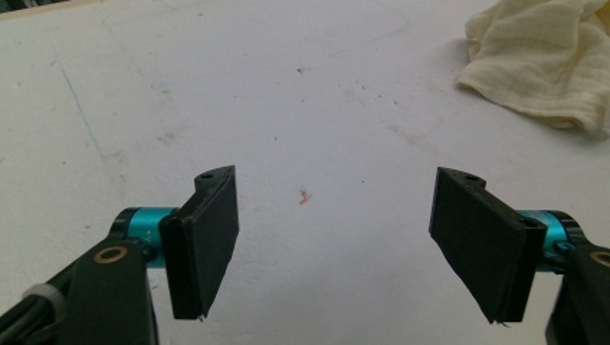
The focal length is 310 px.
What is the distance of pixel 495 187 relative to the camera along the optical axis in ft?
0.66

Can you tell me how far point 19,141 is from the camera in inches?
8.37

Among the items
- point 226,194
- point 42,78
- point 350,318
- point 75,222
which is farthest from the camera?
point 42,78

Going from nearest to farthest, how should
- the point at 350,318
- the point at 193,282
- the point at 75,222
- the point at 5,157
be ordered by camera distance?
the point at 193,282, the point at 350,318, the point at 75,222, the point at 5,157

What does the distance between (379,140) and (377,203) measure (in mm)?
56

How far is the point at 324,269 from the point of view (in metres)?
0.16

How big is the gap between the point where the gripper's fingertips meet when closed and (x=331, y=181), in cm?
8.6

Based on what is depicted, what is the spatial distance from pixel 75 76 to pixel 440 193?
302mm

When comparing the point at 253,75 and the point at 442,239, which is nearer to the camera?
the point at 442,239

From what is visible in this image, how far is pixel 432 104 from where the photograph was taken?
0.25 meters

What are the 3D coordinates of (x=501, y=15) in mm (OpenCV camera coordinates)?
(169, -136, 266)

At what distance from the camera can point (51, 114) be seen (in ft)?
0.76

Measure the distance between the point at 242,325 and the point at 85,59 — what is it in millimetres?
279

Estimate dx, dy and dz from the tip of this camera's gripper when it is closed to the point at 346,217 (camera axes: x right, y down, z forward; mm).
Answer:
(14, 19, 69)

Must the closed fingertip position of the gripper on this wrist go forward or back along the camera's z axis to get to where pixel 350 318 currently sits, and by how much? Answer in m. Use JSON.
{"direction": "forward", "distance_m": 0.034}

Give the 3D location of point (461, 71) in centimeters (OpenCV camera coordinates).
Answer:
(14.5, -9.5, 28.9)

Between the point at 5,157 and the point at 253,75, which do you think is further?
the point at 253,75

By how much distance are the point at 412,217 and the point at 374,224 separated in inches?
0.93

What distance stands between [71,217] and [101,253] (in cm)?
14.2

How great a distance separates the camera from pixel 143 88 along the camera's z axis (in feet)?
0.84

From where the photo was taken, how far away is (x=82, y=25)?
32.3 cm

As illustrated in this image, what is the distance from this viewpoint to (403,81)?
0.27m

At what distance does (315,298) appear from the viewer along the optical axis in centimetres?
15.3

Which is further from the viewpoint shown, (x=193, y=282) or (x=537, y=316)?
(x=537, y=316)

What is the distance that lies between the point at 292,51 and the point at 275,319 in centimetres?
24.3

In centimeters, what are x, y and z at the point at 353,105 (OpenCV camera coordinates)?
(3.8, -5.4, 25.0)

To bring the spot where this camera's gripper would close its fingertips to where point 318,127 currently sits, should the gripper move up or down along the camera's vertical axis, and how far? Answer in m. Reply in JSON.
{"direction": "up", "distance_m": 0.041}
